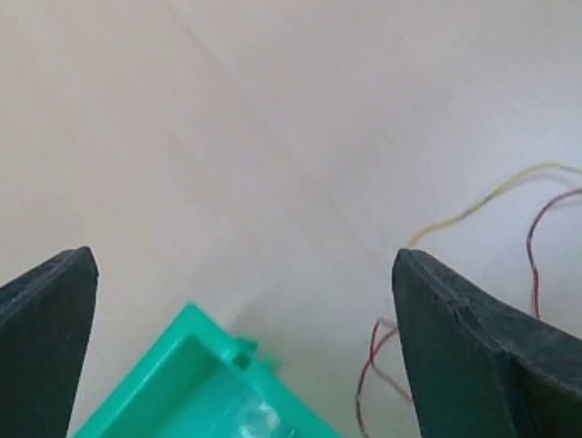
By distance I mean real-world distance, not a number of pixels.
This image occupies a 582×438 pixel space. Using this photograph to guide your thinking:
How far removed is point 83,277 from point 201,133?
0.259 m

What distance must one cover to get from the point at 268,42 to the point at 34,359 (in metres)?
0.318

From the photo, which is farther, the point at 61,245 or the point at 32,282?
the point at 61,245

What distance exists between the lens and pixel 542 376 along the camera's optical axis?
7.8cm

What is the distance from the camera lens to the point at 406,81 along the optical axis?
1.253 feet

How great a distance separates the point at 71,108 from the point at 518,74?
270 mm

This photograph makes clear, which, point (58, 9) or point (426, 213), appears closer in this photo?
point (426, 213)

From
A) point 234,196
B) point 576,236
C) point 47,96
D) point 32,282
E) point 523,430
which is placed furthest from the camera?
point 47,96

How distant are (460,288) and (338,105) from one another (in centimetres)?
27.9

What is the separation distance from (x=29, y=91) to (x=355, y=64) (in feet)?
0.684

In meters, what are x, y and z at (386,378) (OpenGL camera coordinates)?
(0.049, -0.082, -0.348)

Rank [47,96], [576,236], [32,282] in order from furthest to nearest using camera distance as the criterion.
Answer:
[47,96], [576,236], [32,282]

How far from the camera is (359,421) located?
344mm

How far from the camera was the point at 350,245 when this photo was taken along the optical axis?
365 mm

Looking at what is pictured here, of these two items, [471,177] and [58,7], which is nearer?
[471,177]

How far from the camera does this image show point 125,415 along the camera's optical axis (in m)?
0.295

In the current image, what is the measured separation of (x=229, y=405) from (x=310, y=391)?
0.144ft

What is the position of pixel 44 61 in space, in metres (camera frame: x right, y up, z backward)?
(-0.160, 0.102, -0.417)

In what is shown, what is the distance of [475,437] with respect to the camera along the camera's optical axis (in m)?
0.097

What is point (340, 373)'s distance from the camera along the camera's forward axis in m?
0.351

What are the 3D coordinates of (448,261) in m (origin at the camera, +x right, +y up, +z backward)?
(0.084, -0.023, -0.357)

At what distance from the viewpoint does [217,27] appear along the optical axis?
1.333 feet

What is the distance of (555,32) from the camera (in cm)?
37.6
